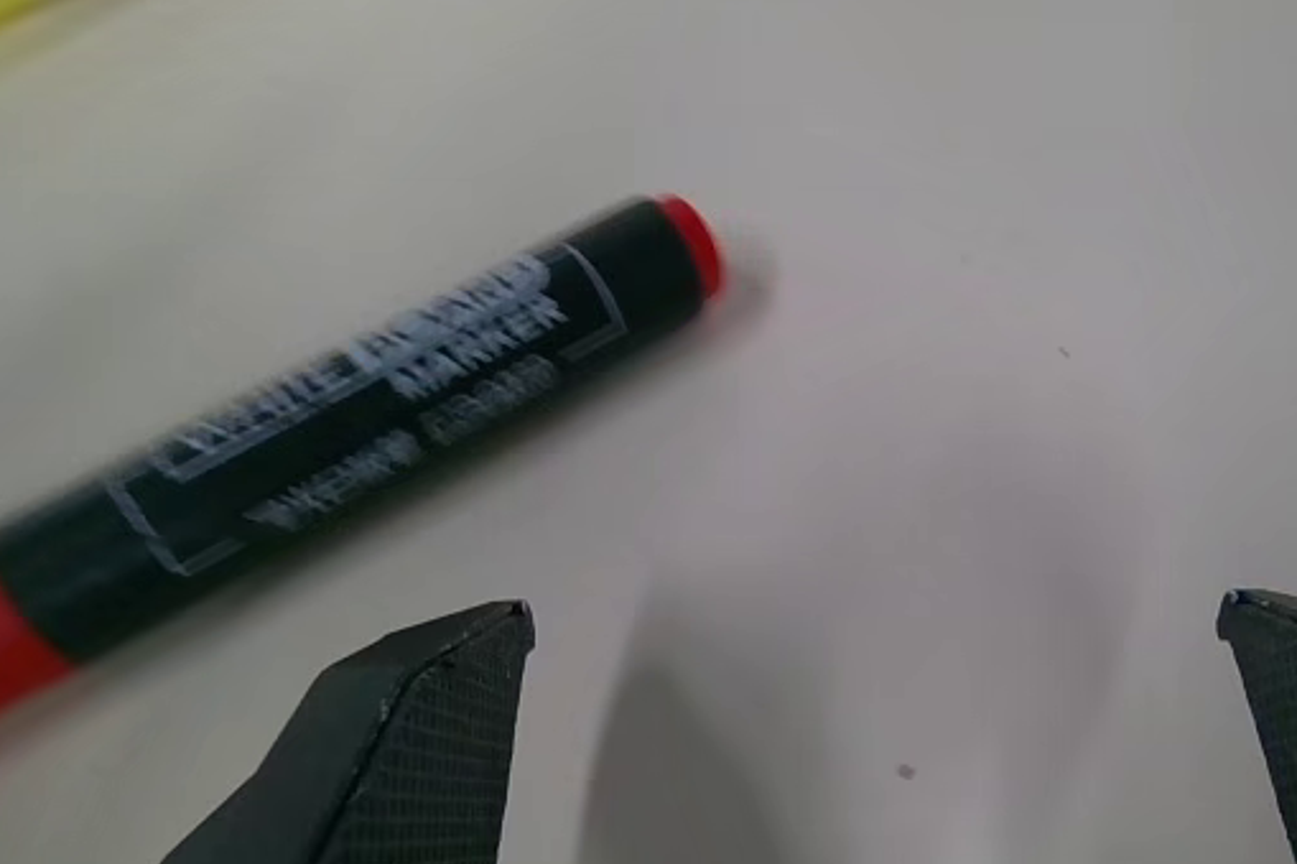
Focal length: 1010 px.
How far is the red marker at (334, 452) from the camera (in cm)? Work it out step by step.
Actual span: about 1.8 cm
Endpoints: (292, 372), (364, 507)
Apparent span = sqrt((364 - 292)^2 + (507 - 372)^2) = 153 px
Distance from the camera = focal length * actual span / apparent span = 1010 * 1.8 / 153 = 11.9 cm
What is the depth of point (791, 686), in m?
0.12
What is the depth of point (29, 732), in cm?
10.9
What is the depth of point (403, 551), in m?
0.12
